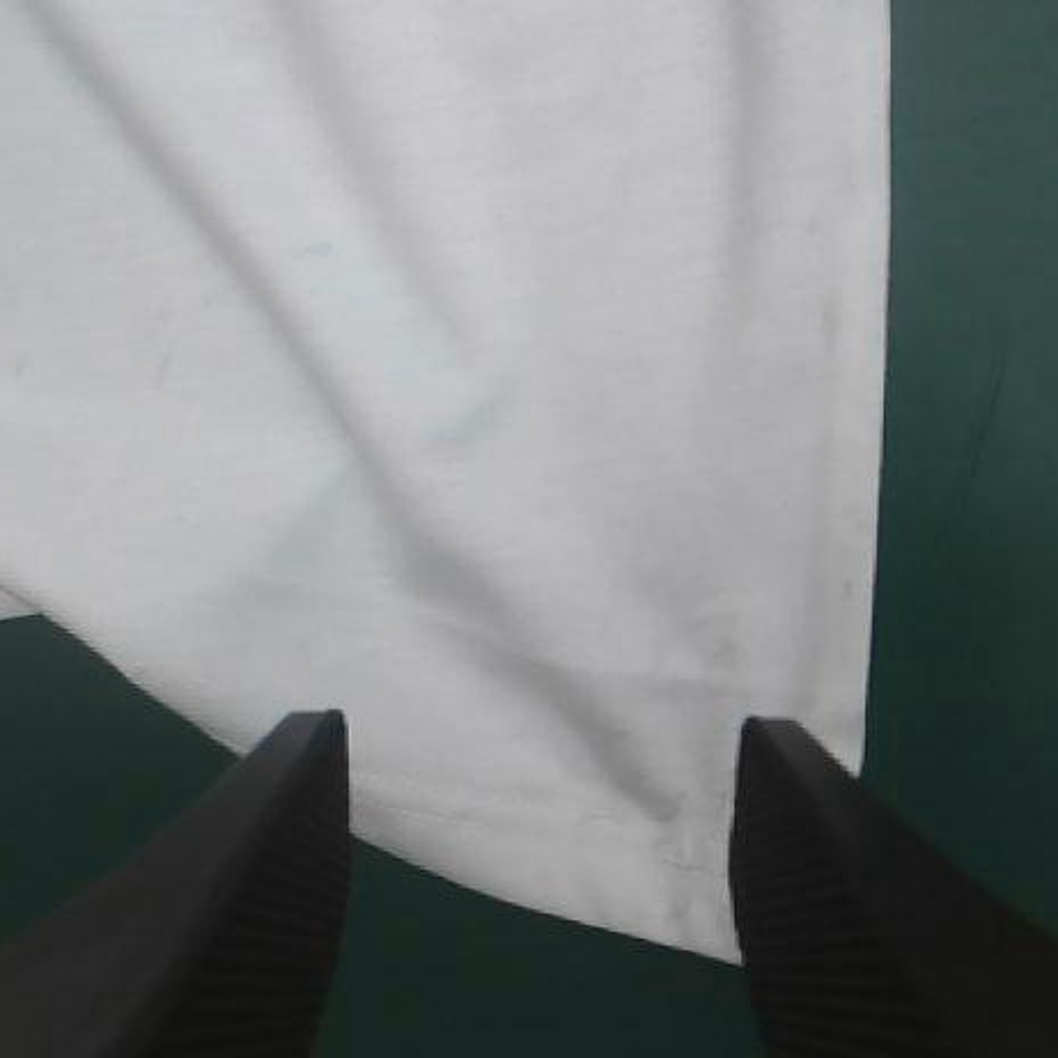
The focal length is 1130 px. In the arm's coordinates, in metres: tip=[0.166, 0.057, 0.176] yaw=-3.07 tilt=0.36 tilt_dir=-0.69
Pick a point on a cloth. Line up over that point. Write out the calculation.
Cloth: pixel (395, 361)
Going straight down, the gripper lands at: (669, 614)
Offset right in the picture ~ -0.055 m
Offset up in the picture ~ 0.047 m
Picture right, in the arm's axes = (cos(yaw), sin(yaw)) = (cos(-3.07), sin(-3.07)) = (-0.997, -0.072)
Picture up, in the arm's axes = (-sin(yaw), cos(yaw)) = (0.072, -0.997)
Move = offset right * picture right + offset up * picture up = -0.055 * (-0.997, -0.072) + 0.047 * (0.072, -0.997) = (0.058, -0.043) m
Goal = tip + move = (0.166, 0.057) + (0.058, -0.043) = (0.224, 0.014) m
Length of the move = sqrt(0.058**2 + (-0.043)**2) = 0.072 m
Lined up before moving (within 0.02 m)? 0.072 >= 0.02, so no
